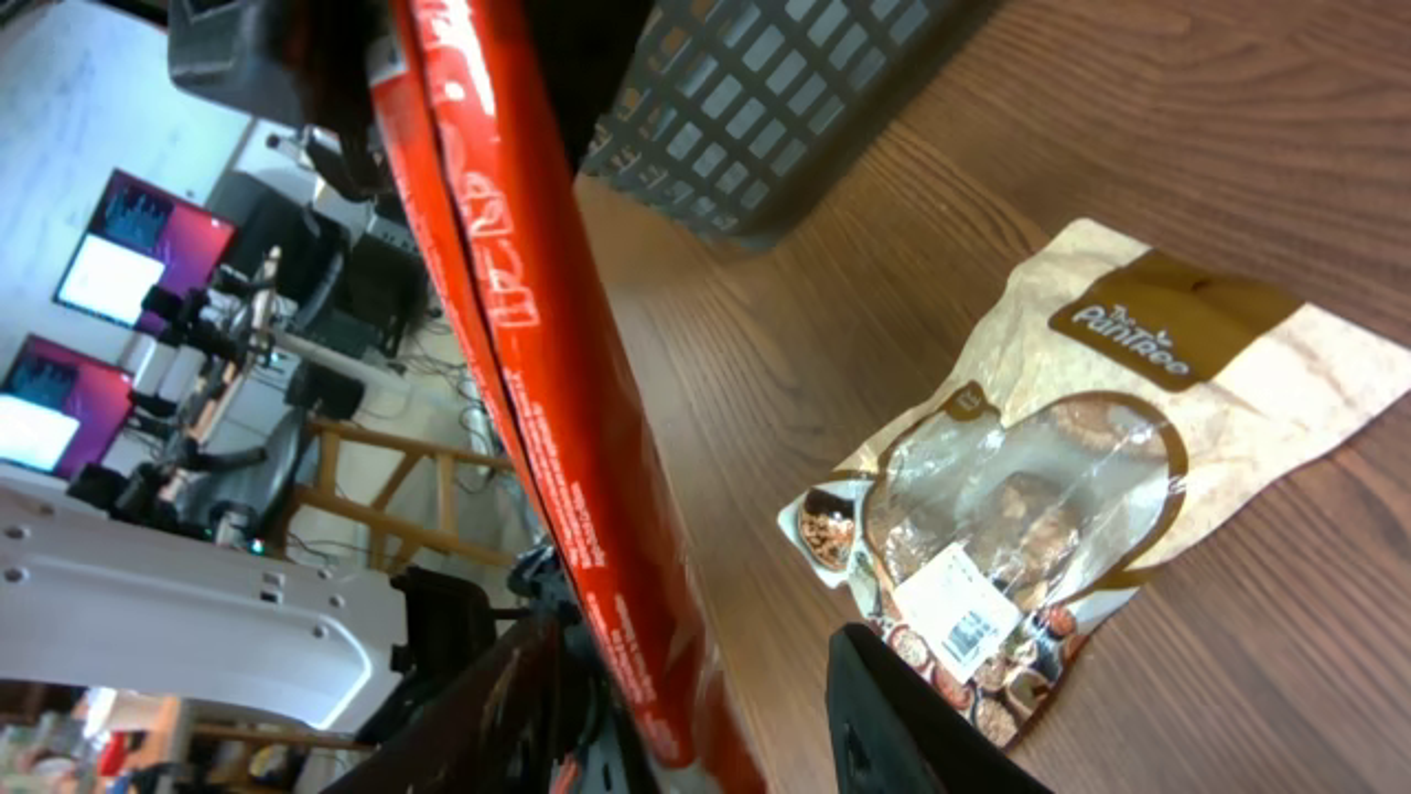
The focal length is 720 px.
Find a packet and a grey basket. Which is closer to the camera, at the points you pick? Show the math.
Packet: at (1154, 382), depth ≈ 28.4 cm
Grey basket: at (772, 80), depth ≈ 43.4 cm
Depths: 28.4 < 43.4
Closer: packet
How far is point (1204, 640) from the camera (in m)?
0.261
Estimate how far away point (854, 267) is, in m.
0.469
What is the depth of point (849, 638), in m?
0.086
